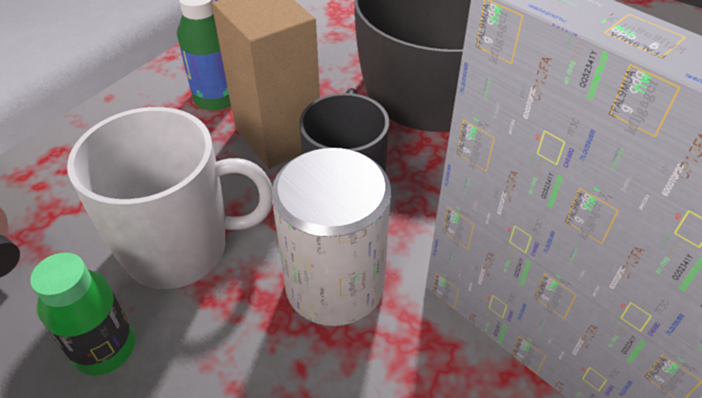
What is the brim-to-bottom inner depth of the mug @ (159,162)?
9.5cm
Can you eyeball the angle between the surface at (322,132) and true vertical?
0°
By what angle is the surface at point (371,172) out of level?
0°
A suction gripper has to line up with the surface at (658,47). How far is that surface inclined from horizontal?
0°
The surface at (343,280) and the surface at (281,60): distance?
18.5cm
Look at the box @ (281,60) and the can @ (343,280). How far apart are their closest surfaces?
10.1cm
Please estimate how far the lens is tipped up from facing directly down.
42°
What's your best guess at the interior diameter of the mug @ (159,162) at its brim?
8.6cm
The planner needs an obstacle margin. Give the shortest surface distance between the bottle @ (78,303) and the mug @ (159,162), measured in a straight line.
2.6cm
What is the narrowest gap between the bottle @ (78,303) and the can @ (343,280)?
11.0cm
